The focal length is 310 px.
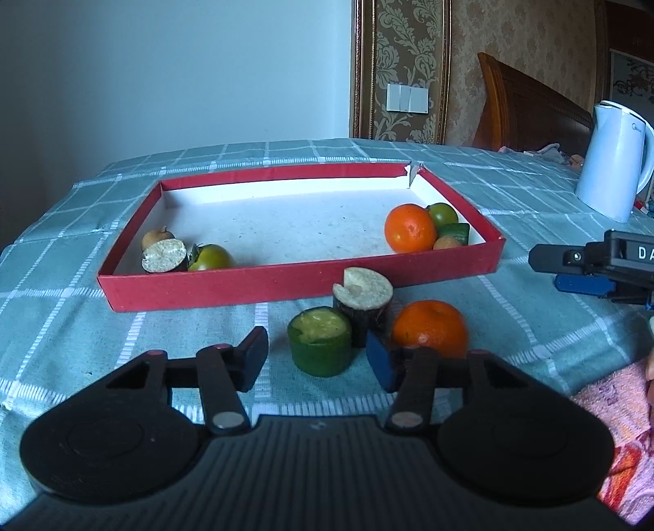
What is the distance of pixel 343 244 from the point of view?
0.268 meters

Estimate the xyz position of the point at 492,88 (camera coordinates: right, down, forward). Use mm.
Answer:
(704, -685, 935)

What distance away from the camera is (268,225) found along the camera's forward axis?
0.293 m

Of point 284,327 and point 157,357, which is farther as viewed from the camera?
point 284,327

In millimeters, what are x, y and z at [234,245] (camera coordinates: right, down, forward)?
(-73, -12, 261)

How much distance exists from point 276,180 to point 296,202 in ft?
0.135

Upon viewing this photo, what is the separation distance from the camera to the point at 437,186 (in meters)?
0.330

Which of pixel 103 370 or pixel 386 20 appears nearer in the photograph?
pixel 103 370

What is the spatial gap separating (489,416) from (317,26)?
96.8 cm

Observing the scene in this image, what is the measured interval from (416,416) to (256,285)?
0.145m

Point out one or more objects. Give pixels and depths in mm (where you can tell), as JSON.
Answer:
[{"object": "small brown fruit", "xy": [447, 243], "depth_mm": 223}, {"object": "orange", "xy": [428, 329], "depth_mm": 141}, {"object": "white kettle", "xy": [614, 159]}, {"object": "red tray", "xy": [286, 282], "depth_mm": 193}, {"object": "pink cloth", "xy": [617, 428]}, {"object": "green fruit", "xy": [210, 257], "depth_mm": 191}]

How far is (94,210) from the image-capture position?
34.2cm

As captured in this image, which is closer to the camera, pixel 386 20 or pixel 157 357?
pixel 157 357

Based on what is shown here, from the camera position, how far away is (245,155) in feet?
1.761

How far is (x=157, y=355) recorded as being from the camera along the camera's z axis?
87mm

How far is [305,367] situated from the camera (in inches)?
5.99

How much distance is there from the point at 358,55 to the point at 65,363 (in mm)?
910

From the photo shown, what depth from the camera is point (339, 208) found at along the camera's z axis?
0.328 m
